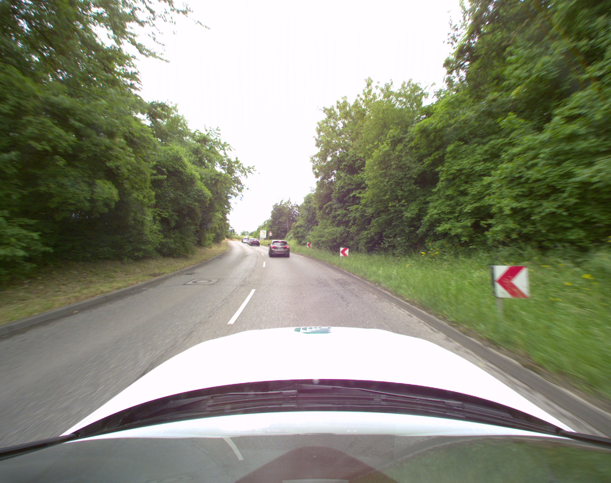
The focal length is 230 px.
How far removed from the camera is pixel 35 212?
7.10 meters

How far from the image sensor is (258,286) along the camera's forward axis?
24.9 ft

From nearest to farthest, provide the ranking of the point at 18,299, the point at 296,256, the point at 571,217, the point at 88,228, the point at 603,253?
the point at 603,253, the point at 571,217, the point at 18,299, the point at 88,228, the point at 296,256

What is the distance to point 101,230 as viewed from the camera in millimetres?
9520

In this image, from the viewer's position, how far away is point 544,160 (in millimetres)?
5201

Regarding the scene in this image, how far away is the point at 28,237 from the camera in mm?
5756

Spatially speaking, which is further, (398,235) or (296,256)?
(296,256)

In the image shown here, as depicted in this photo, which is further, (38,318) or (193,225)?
(193,225)

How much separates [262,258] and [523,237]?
15.8 meters

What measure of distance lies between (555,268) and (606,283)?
3.90ft

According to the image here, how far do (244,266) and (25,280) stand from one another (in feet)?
26.3

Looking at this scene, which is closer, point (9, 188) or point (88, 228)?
point (9, 188)

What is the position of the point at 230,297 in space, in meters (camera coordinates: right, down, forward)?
(-2.19, 1.55, 6.31)

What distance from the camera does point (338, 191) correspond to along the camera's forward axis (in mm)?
18553

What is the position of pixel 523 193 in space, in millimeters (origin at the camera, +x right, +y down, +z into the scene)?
(5127, -1107, 5477)

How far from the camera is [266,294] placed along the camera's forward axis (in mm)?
6454

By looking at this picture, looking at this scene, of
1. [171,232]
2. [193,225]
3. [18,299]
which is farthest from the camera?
[193,225]

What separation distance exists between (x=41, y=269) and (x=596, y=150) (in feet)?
45.8

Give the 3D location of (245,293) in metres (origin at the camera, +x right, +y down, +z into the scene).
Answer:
(-1.86, 1.52, 6.64)

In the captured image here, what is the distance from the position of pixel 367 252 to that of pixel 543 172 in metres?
10.6

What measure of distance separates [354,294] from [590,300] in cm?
432

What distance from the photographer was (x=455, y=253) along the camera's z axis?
7.95 metres

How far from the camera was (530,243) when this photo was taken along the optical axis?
18.6 ft
